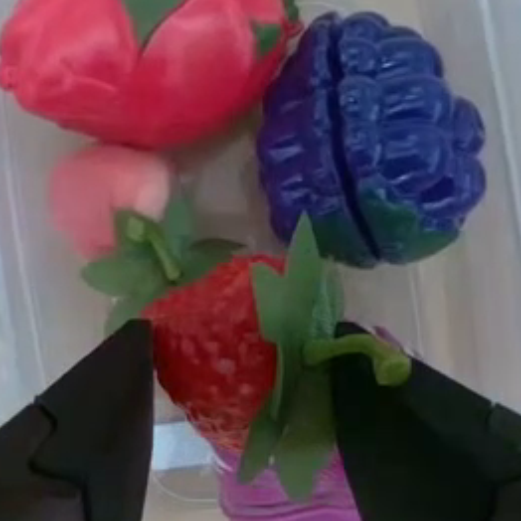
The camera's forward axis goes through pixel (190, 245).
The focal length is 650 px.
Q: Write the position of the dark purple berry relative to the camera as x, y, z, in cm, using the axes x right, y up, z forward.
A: 3.6, 2.1, 13.0
